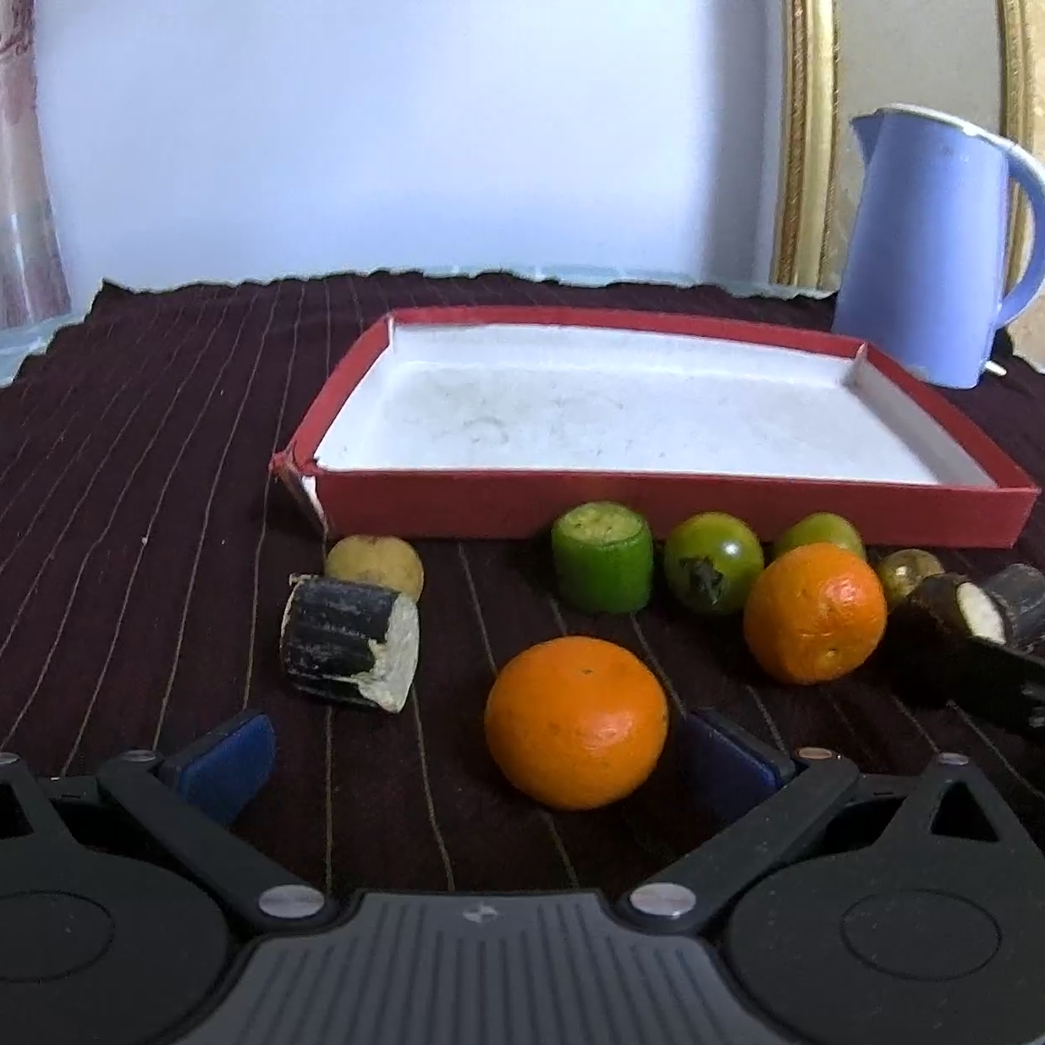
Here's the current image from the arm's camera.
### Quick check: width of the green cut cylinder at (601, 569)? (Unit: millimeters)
32

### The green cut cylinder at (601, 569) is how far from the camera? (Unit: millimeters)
194

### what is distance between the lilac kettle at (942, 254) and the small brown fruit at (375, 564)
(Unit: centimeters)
50.5

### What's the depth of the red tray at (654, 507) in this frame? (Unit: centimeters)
21.1

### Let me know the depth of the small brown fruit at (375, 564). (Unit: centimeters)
18.9

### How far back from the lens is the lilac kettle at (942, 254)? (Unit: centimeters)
36.4

